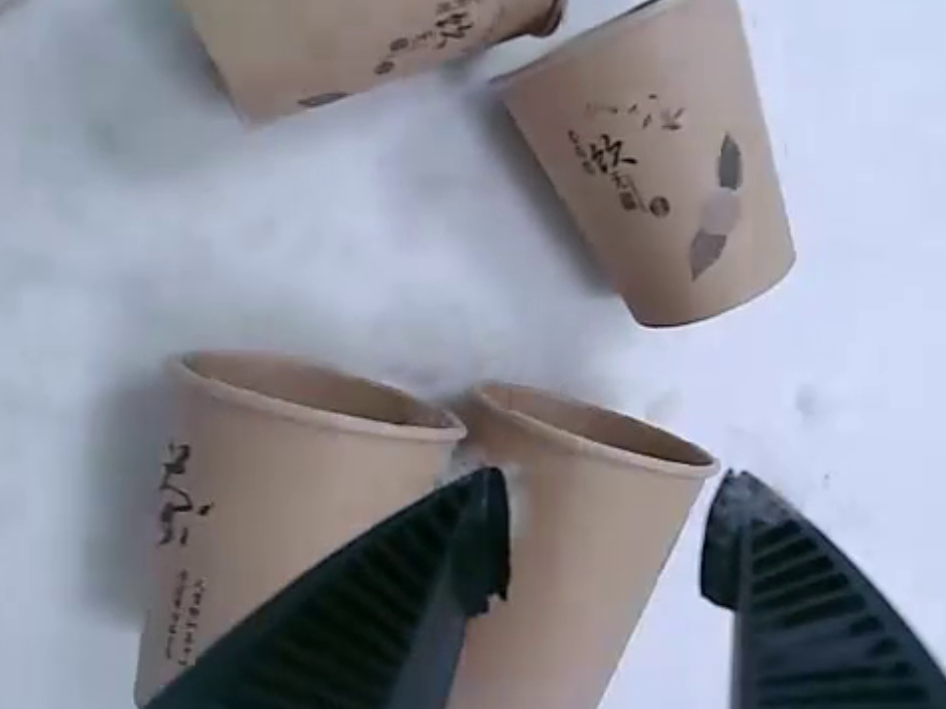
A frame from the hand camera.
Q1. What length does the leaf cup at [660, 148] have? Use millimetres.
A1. around 82 mm

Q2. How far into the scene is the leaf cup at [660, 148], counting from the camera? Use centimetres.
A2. around 22.4 cm

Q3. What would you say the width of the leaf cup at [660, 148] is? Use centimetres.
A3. around 5.8 cm

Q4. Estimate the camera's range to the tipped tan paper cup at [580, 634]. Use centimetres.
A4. around 23.0 cm

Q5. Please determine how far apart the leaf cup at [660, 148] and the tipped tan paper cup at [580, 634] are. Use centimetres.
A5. around 12.5 cm

